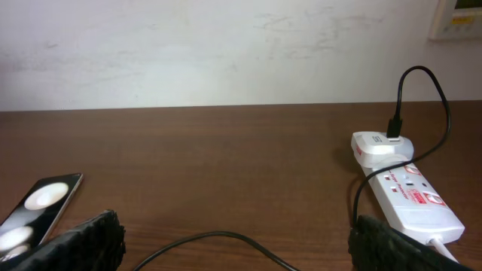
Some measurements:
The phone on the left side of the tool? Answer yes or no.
Yes.
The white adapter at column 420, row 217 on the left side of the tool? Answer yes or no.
No.
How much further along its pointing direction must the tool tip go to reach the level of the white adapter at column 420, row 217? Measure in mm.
132
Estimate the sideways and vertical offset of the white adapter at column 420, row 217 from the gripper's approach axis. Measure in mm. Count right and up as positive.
(197, -119)
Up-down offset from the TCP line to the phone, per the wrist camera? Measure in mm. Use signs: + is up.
-169
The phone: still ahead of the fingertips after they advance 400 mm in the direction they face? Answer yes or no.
No.
